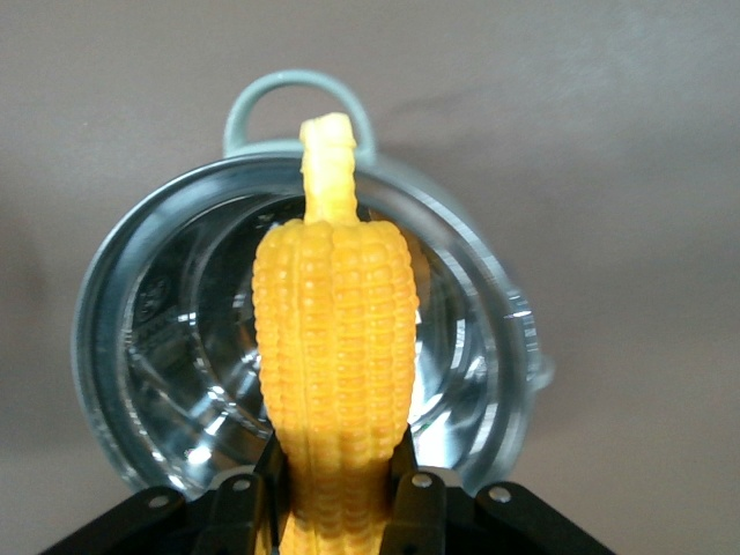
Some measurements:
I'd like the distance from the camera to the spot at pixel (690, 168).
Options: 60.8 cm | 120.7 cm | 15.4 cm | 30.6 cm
30.6 cm
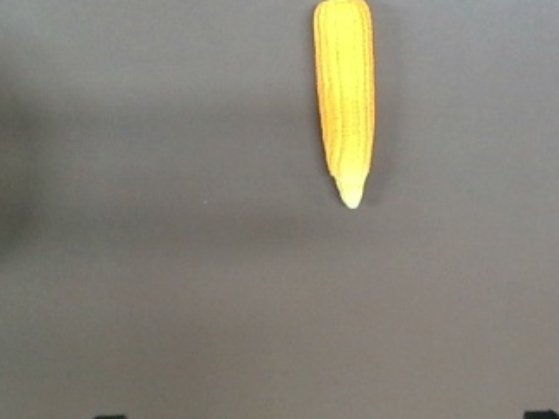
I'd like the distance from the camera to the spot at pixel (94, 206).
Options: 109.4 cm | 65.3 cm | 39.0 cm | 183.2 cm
65.3 cm
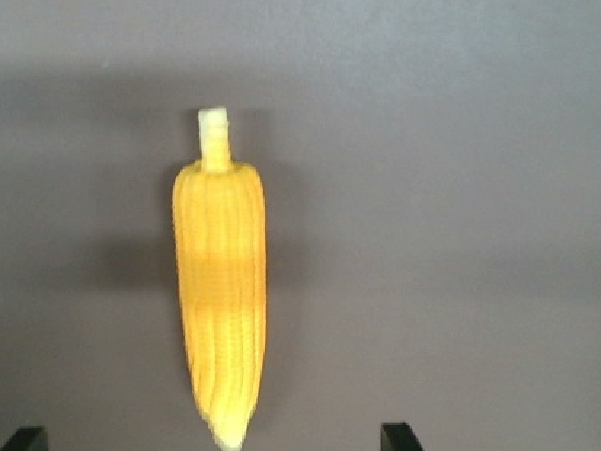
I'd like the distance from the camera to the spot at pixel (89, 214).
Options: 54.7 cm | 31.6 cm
31.6 cm
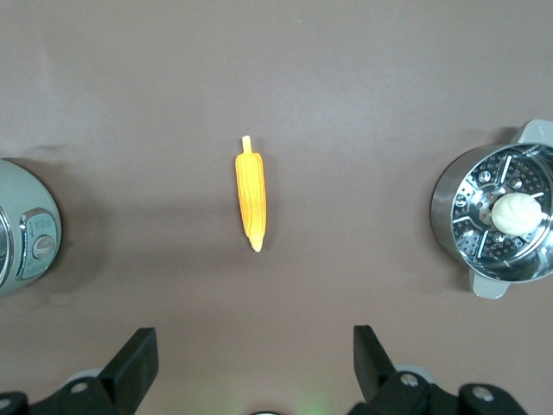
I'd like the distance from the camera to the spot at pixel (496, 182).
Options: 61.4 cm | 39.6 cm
61.4 cm
